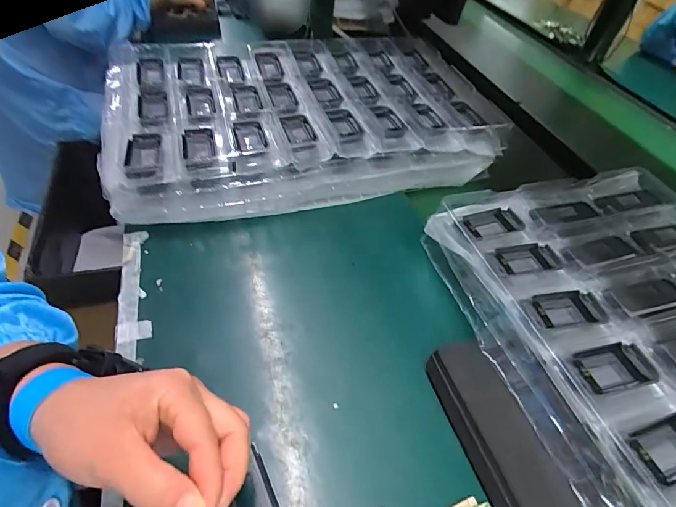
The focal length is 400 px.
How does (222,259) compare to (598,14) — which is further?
(598,14)

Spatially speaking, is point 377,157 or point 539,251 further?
point 377,157

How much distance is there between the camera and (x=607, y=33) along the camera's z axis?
3.138 feet

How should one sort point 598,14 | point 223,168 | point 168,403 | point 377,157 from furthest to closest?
point 598,14 → point 377,157 → point 223,168 → point 168,403

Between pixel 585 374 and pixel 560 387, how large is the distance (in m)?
0.02

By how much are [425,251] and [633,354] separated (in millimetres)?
215

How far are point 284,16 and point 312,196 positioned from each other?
0.56 metres

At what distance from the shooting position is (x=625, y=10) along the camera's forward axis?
938 mm

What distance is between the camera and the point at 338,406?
347 mm

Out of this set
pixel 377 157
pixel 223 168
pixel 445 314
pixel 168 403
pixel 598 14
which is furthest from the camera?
pixel 598 14

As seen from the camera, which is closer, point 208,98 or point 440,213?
point 440,213

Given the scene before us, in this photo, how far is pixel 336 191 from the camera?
51.5 cm

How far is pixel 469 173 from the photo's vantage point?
567mm

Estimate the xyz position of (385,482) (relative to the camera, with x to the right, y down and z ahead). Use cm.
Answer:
(3.7, 17.7, 30.7)

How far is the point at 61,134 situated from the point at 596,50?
1264 millimetres

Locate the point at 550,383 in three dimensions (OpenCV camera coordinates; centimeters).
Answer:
(17.3, 10.6, 32.2)

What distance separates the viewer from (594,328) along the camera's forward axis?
34.3 centimetres

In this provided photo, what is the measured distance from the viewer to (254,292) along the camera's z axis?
0.43 metres

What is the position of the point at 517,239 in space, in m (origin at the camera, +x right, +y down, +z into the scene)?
(0.190, -0.015, 0.420)

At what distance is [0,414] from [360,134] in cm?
41.9

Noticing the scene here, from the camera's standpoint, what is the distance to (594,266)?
0.40 meters

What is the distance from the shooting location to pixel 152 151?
45.3cm

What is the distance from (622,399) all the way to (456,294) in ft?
0.53
